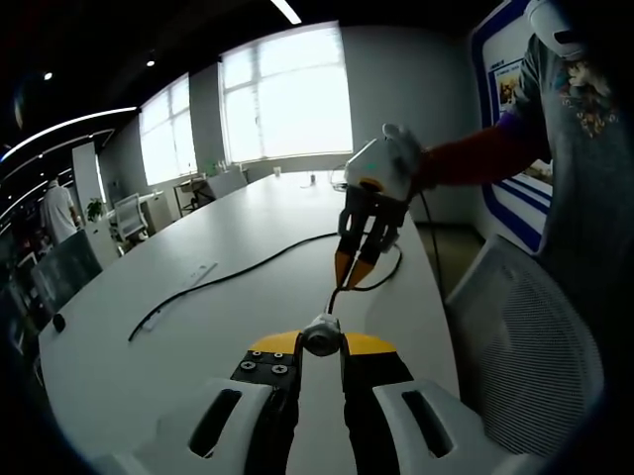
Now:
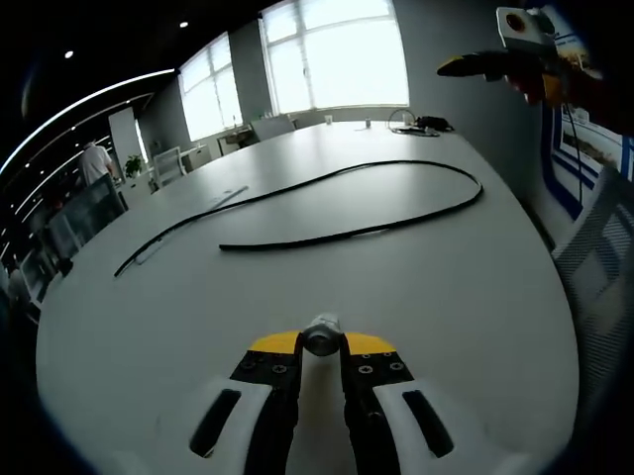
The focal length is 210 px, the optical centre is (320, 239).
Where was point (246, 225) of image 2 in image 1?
[226, 301]
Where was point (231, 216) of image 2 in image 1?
[211, 292]
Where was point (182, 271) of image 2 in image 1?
[190, 337]
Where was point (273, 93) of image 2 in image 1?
[227, 140]
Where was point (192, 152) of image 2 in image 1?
[150, 199]
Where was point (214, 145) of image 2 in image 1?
[171, 194]
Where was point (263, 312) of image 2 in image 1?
hidden
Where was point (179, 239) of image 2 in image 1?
[176, 311]
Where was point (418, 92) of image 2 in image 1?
[361, 138]
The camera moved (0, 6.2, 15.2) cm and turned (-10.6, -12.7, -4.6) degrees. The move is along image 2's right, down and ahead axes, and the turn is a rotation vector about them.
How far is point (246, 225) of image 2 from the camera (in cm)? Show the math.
In image 1: (226, 301)
Lens distortion: too large to triangulate
Depth by eye ≈ 30.3 cm
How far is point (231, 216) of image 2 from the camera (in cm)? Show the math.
In image 1: (211, 292)
Lens distortion: too large to triangulate
Depth by eye ≈ 33.8 cm
